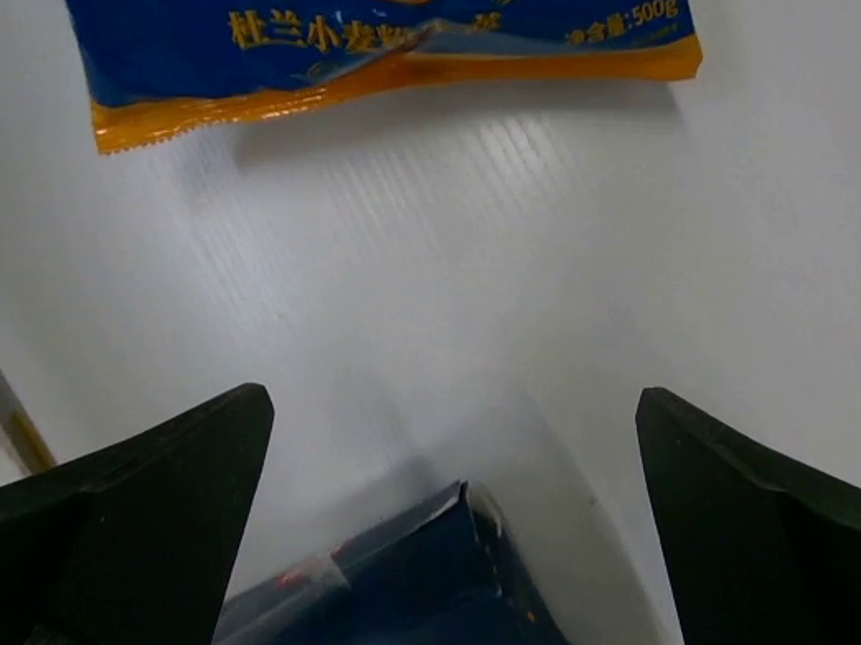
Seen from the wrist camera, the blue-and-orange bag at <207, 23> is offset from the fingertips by 2.8 inches to the left.
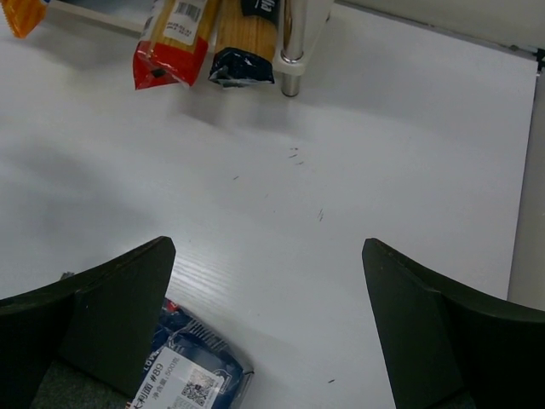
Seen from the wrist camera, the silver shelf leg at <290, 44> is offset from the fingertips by 0.6 inches to the right.
